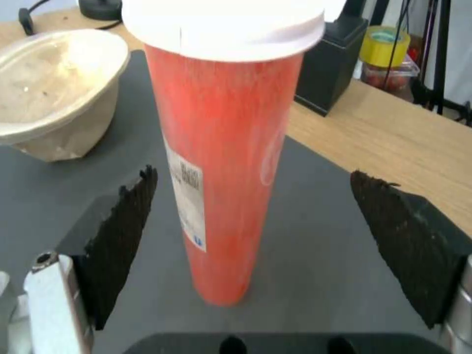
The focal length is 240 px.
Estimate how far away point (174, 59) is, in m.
0.087
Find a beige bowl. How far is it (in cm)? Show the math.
Position in the image: (49, 93)
Endpoints: (64, 30), (64, 159)
Apparent size = 159 − 30 = 129 px
Real size ≈ 16.8 cm
Depth = focal length × real size ÷ apparent size = 240 × 16.8 ÷ 129 = 31.3 cm
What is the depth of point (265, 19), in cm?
7.9
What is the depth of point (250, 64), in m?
0.084
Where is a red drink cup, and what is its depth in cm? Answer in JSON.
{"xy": [226, 172], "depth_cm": 11.4}
